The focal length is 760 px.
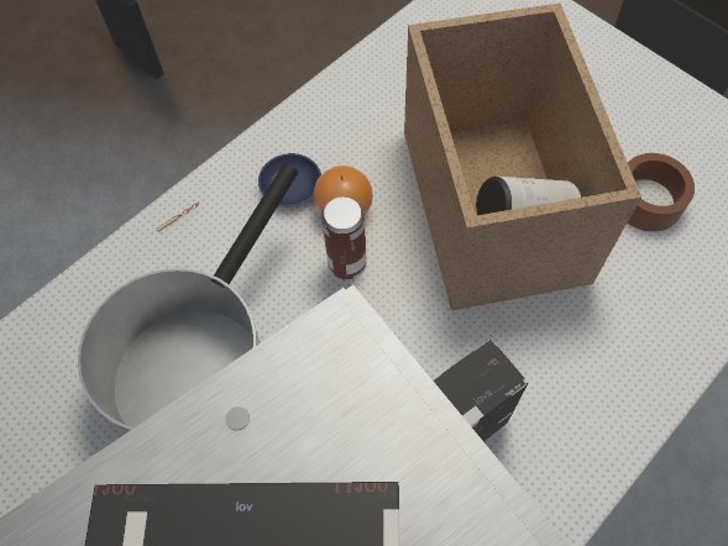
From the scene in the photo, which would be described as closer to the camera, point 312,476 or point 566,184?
point 312,476

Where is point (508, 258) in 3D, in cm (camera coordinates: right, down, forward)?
(17.4, -1.7, 90.3)

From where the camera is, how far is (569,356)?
977mm

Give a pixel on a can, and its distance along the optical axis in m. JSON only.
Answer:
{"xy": [345, 236], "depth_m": 0.927}

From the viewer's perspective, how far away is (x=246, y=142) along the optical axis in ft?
3.75

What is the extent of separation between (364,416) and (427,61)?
0.48m

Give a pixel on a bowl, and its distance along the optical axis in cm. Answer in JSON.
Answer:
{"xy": [302, 183], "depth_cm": 110.4}

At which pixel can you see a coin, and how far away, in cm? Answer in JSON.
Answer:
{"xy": [237, 418], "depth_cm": 64.2}

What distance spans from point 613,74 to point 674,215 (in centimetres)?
29.0

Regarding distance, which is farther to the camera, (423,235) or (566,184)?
(423,235)

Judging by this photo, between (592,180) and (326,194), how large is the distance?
1.132ft

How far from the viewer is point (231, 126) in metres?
2.27

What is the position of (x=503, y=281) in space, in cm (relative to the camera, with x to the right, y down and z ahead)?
(17.8, 1.0, 95.8)

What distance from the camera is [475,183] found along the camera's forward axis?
3.605 ft

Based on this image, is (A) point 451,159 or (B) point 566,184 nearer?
(A) point 451,159

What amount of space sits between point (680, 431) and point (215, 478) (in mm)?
1508

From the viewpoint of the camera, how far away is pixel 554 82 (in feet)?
3.28

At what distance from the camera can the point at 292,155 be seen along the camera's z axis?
3.635 feet

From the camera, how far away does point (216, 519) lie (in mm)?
395

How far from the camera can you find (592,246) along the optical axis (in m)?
0.92
